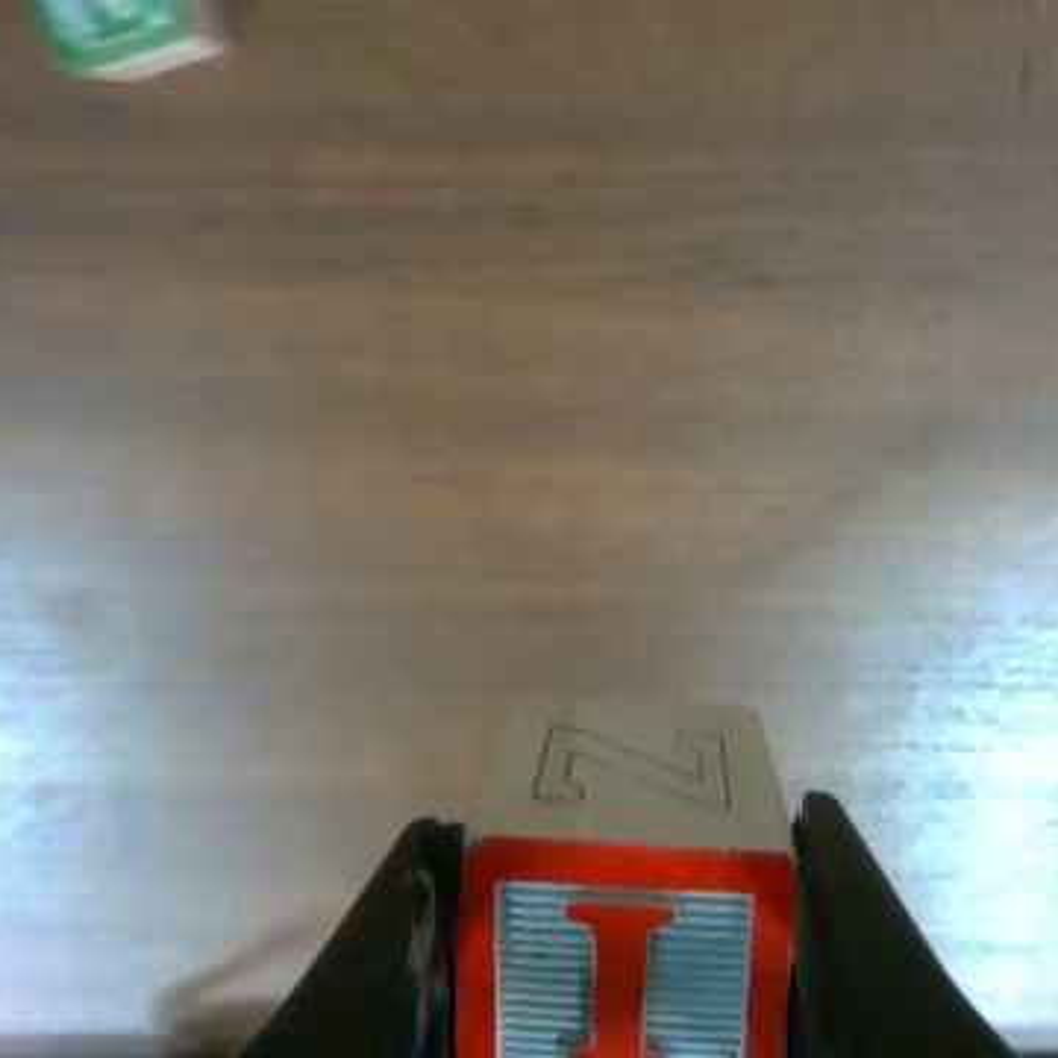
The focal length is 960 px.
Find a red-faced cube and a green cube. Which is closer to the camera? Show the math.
Red-faced cube: at (630, 868), depth ≈ 8.1 cm
Green cube: at (113, 42), depth ≈ 21.7 cm
Comparison: 8.1 < 21.7
Answer: red-faced cube
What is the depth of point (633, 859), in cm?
8.1
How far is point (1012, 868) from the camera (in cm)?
36.2
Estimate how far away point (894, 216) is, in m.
0.269
